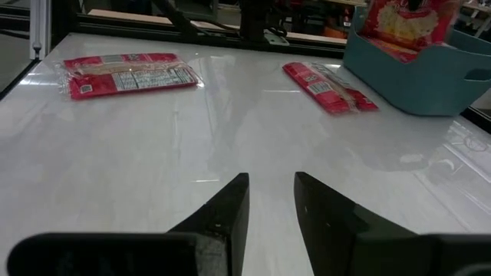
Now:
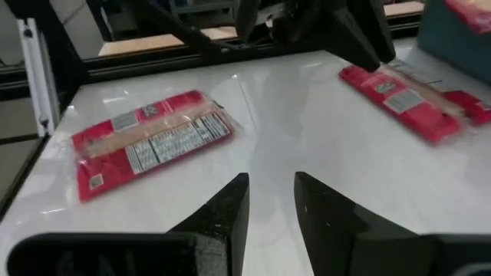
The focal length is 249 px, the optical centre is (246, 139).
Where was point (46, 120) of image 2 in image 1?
[39, 48]
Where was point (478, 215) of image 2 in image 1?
[343, 147]
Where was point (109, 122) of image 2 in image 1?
[98, 57]
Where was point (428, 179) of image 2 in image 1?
[321, 128]
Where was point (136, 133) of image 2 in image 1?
[121, 67]
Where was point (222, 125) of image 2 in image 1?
[190, 76]
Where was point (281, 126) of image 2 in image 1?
[233, 87]
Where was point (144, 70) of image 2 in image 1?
[130, 34]
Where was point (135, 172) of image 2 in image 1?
[118, 89]
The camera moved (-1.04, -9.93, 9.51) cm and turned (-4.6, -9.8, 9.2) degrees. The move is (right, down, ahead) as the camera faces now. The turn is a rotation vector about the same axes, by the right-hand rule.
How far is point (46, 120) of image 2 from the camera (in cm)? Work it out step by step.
Match in image 1: (39, 48)
Lens distortion: small
With the camera's turn undone = (39, 48) rotated by (4.6, 9.8, -9.2) degrees = (87, 65)
Parallax in y = 65 − 120 = -55 px
Pixels from centre = 65 − 139 = -74 px
Depth = (focal length × move down − pixels from centre × move ahead) / parallax = (249 × (-9.93) − (-74) × 9.51) / (-55) = (-2472.57 − (-703.74)) / (-55) = -1768.83 / (-55) = 32.2 cm
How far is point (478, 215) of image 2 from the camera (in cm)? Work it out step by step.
Match in image 1: (343, 147)
Lens distortion: small
With the camera's turn undone = (343, 147) rotated by (4.6, 9.8, -9.2) degrees = (395, 106)
Parallax in y = 106 − 215 = -109 px
Pixels from centre = 106 − 139 = -33 px
Depth = (focal length × move down − pixels from centre × move ahead) / parallax = (249 × (-9.93) − (-33) × 9.51) / (-109) = (-2472.57 − (-313.83)) / (-109) = -2158.74 / (-109) = 19.8 cm
